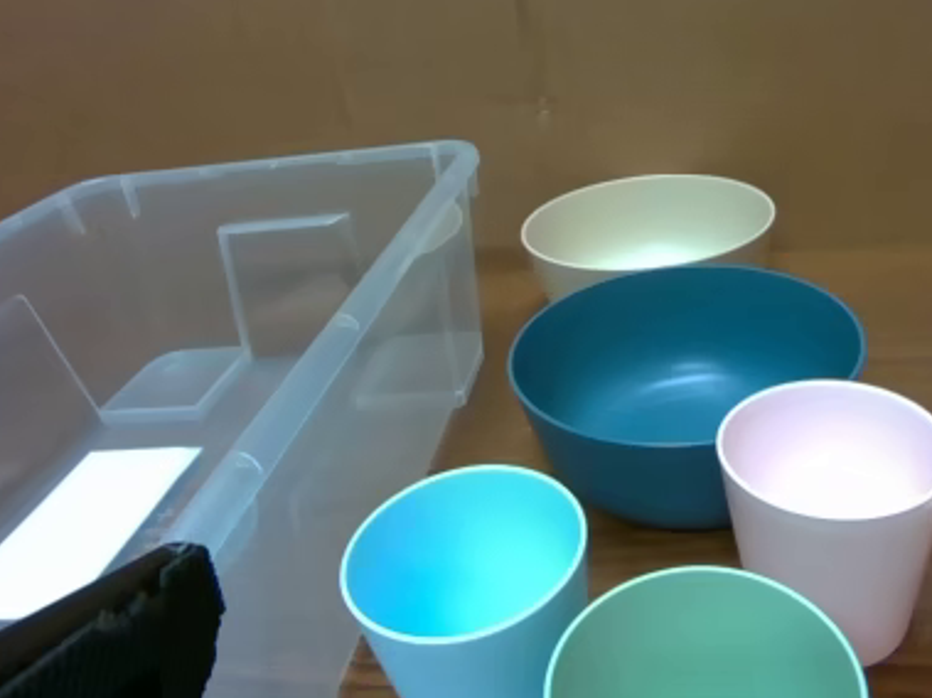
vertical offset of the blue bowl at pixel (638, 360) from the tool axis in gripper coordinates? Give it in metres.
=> 0.151 meters down.
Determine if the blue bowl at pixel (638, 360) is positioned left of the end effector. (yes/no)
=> no
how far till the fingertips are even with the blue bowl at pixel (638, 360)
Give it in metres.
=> 0.331 meters forward.
